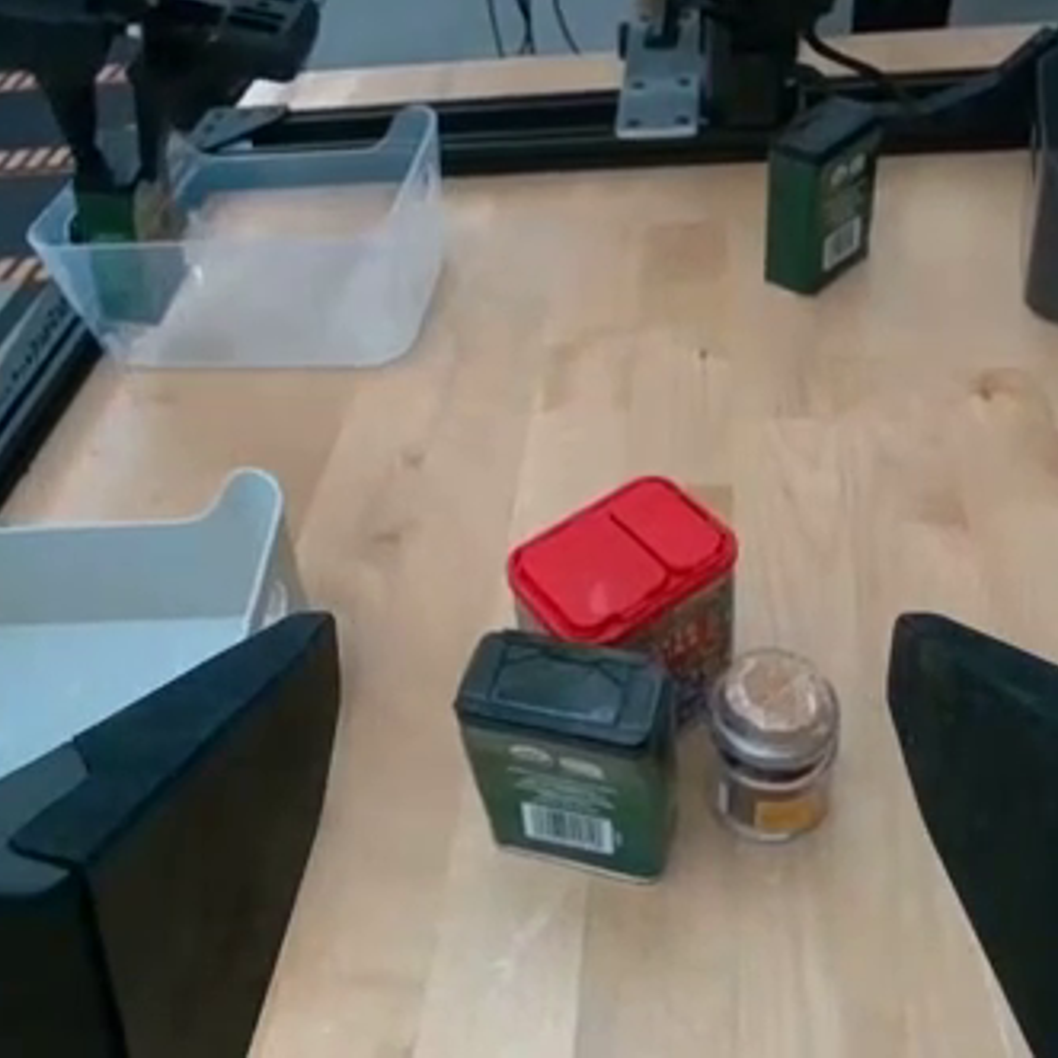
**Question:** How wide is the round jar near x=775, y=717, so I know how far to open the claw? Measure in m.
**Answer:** 0.034 meters

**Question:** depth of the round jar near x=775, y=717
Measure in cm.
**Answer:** 30.0 centimeters

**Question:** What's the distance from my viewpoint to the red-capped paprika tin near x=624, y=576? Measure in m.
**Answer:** 0.316 meters

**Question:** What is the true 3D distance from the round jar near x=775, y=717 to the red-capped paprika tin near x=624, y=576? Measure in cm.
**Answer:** 6.0 centimeters

